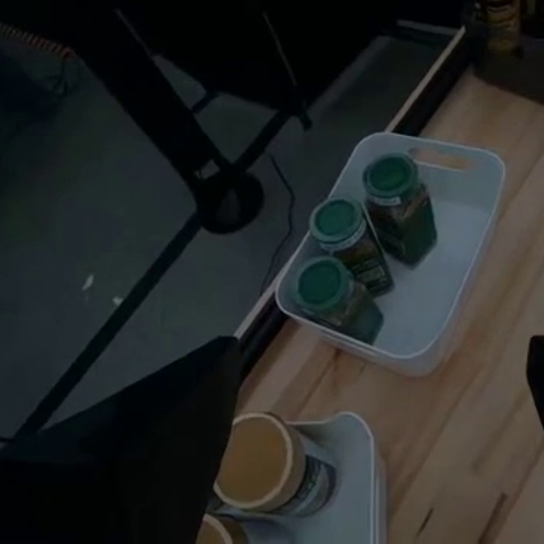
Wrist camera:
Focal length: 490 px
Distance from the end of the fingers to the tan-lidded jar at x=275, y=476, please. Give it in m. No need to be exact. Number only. 0.22
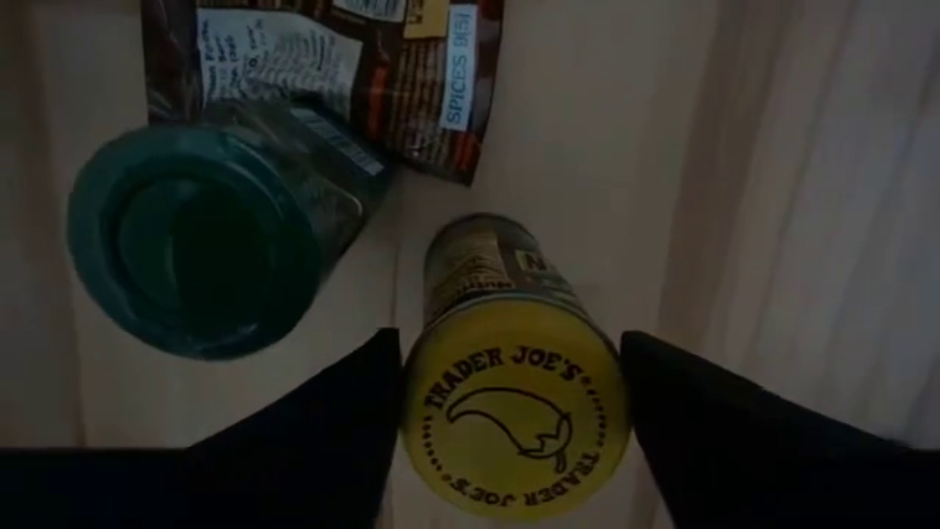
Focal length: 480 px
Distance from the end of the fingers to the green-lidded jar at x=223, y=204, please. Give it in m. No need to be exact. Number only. 0.07
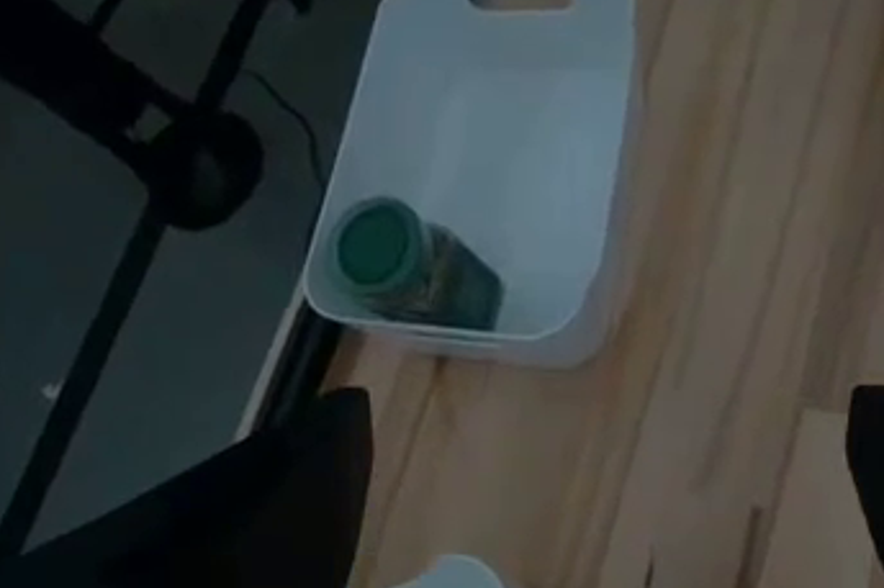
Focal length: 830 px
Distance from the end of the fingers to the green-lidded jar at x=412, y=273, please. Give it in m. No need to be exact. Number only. 0.25
